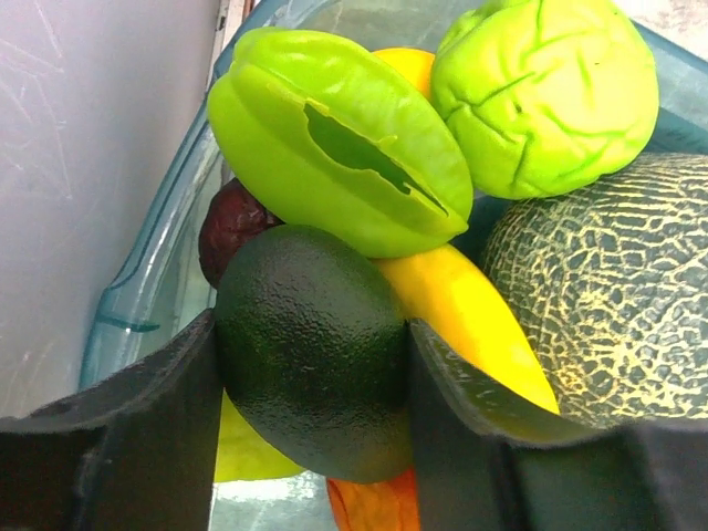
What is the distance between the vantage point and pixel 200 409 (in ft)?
0.336

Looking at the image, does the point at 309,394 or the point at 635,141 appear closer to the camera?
the point at 309,394

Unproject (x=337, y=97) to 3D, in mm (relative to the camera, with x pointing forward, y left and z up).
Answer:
(122, 4, 43)

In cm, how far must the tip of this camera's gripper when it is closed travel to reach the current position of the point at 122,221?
8.0

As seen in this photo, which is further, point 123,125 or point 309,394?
point 123,125

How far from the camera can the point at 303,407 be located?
0.390 ft

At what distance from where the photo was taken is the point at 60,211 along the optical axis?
12.1 centimetres

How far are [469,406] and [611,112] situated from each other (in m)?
0.107

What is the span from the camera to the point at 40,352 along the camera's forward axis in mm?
123

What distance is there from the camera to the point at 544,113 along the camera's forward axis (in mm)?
138

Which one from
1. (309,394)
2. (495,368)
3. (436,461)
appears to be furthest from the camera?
(495,368)

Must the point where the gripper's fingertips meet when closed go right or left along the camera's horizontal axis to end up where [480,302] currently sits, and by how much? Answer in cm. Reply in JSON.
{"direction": "right", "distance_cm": 4.9}

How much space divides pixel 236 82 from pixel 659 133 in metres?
0.159

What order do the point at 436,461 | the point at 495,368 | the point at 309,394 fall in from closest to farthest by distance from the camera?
the point at 436,461
the point at 309,394
the point at 495,368

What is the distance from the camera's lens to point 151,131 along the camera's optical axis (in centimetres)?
17.9

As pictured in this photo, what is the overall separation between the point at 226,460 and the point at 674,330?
14.2 cm

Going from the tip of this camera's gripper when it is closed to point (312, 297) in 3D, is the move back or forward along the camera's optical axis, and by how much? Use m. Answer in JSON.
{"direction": "back", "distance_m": 0.029}

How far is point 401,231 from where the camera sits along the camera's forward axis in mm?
147

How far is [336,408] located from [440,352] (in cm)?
3.1

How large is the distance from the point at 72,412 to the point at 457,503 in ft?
0.205

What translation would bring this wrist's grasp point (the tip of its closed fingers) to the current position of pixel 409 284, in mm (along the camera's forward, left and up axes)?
(5, -28, 12)

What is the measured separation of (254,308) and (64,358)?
0.065 metres

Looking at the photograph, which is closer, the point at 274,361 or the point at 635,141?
the point at 274,361

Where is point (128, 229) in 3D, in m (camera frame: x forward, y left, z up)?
(0.171, 0.082, 0.013)

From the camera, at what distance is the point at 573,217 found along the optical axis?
15.2 cm

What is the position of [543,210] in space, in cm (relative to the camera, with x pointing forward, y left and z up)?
(16.2, -6.4, 1.8)

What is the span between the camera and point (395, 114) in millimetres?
128
